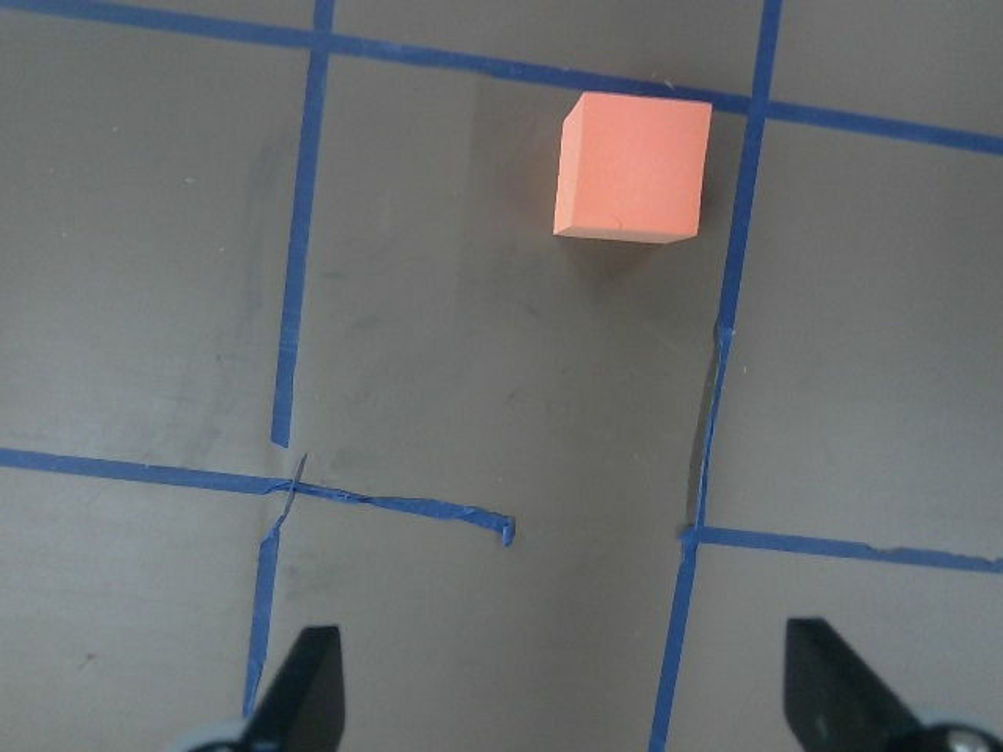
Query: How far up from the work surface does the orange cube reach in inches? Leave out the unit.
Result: 2.3
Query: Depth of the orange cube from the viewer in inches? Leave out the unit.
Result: 13.3
